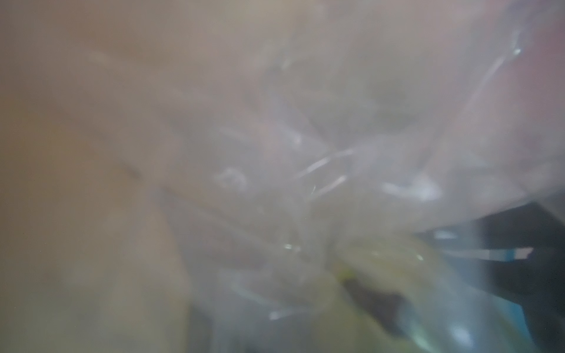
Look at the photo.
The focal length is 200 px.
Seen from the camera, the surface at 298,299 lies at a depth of 10.1cm.
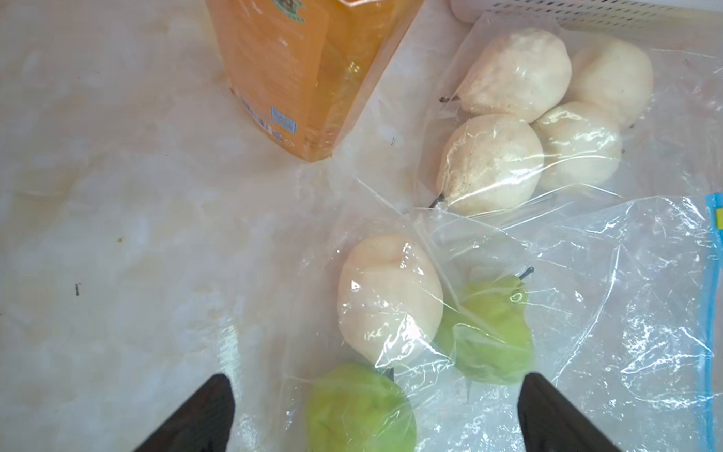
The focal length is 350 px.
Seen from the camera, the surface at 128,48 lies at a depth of 25.3cm.
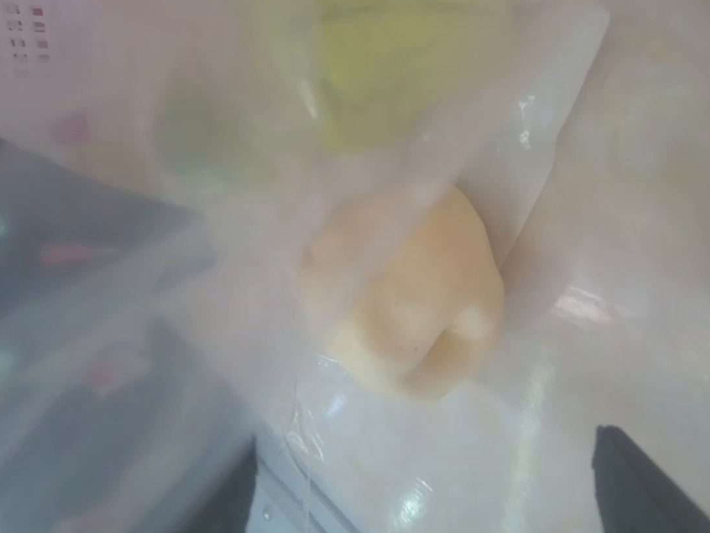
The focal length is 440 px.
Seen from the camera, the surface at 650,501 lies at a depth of 7.7cm.
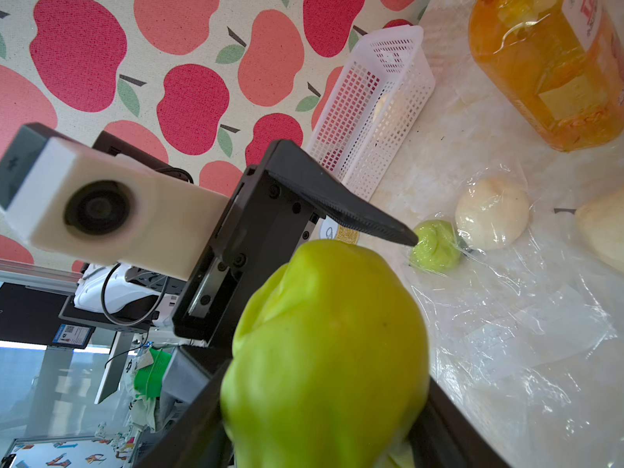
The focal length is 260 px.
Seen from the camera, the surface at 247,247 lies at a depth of 13.8cm.
